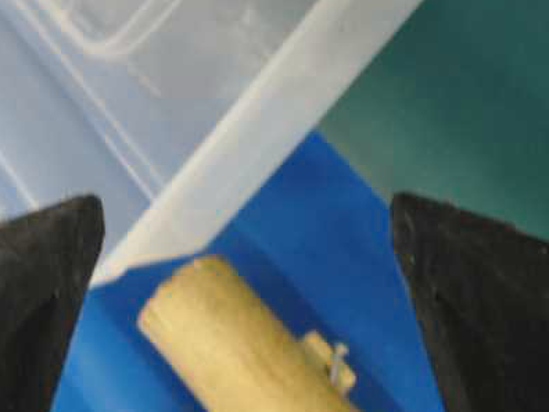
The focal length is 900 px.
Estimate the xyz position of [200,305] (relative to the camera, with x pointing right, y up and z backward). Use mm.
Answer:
(-28, -37, -339)

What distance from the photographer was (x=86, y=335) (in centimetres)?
37.3

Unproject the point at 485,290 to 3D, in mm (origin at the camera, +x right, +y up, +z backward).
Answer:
(27, -11, -115)

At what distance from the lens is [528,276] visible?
106mm

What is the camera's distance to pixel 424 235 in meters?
0.141

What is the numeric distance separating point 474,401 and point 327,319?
26.2 centimetres

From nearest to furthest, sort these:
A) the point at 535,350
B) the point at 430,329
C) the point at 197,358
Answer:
the point at 535,350 < the point at 430,329 < the point at 197,358

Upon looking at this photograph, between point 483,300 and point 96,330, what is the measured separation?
0.280 metres

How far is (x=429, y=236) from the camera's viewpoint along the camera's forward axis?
0.454 ft

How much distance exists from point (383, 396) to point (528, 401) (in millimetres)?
266

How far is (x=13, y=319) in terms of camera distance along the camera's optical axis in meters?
0.114

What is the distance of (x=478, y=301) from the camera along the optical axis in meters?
0.118

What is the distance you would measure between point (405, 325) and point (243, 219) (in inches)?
3.35

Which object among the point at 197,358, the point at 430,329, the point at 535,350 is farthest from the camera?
the point at 197,358

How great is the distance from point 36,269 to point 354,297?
0.280 m

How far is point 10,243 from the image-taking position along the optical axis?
0.398ft

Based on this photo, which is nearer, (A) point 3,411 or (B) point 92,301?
(A) point 3,411

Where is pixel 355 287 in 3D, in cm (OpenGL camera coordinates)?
(3.5, -3.6, -39.4)

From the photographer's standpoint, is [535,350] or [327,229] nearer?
[535,350]

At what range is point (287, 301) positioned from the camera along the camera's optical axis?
0.388 meters

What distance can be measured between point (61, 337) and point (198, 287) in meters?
0.207

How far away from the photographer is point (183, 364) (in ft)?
1.103
